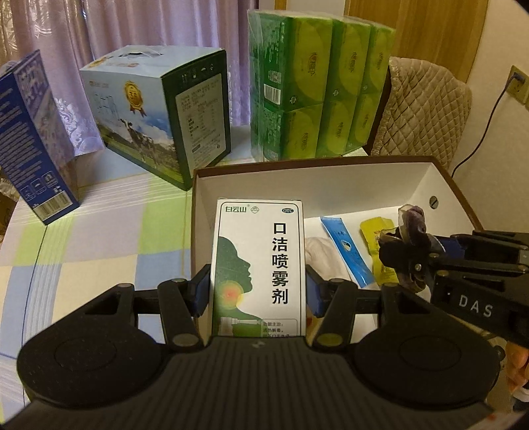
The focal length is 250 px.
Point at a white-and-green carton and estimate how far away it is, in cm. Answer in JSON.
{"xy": [258, 296], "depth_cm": 12.9}
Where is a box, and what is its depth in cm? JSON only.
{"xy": [158, 102], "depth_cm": 27.3}
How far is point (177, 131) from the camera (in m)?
0.31
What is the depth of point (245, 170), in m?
0.27
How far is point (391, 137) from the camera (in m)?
0.53
